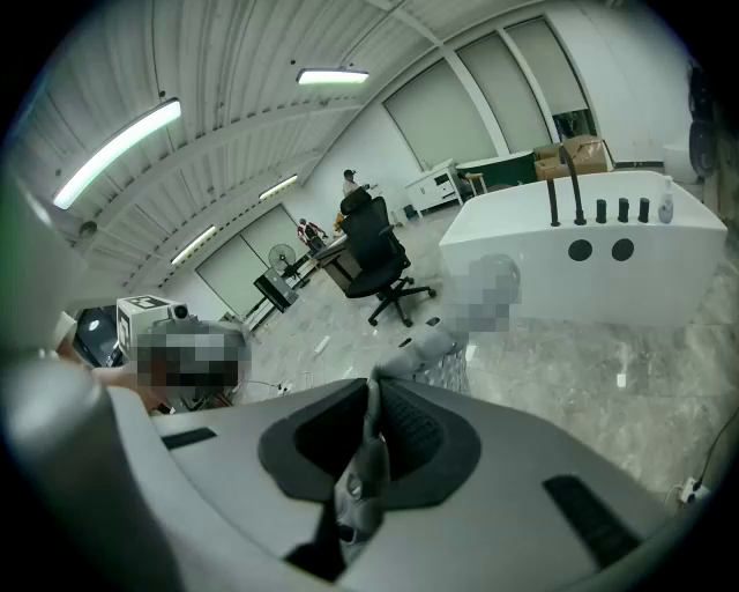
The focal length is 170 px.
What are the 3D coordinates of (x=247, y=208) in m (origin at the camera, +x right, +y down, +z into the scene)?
(-3.792, -2.638, 4.314)

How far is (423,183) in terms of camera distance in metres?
3.024

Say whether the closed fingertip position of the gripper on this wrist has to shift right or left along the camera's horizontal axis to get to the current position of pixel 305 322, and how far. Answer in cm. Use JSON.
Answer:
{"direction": "left", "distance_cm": 113.8}

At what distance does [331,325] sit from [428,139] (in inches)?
152.95

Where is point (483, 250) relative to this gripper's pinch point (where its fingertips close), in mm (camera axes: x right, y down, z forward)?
(564, -282, 677)

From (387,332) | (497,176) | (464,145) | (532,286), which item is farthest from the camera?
(464,145)

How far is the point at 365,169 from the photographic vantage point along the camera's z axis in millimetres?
3851

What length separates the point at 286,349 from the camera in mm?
2428

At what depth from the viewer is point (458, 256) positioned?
2.969ft

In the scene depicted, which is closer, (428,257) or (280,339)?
(428,257)

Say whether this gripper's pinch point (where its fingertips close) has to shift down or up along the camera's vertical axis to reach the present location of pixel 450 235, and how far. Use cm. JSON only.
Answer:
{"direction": "up", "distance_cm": 40.0}

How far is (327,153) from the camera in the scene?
403.3 centimetres

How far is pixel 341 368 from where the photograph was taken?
1488 millimetres

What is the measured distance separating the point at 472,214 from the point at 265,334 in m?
4.472

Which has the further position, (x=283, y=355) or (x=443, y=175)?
(x=443, y=175)

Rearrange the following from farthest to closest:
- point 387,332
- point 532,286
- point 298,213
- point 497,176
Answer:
1. point 298,213
2. point 497,176
3. point 387,332
4. point 532,286

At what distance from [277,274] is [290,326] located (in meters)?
1.778

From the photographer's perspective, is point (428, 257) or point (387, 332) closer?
point (387, 332)

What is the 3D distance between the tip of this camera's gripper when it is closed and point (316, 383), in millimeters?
1684

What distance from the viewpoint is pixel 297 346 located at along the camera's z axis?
2.328 m

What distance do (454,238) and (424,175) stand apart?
290.3 centimetres

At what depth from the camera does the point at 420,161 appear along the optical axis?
10.231ft

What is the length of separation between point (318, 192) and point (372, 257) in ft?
17.022

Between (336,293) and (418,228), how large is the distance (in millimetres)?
1970

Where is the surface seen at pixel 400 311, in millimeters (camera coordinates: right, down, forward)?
(231, 135, 1466)

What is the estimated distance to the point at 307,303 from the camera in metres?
3.526

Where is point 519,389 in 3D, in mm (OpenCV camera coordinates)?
(693, 443, 627)
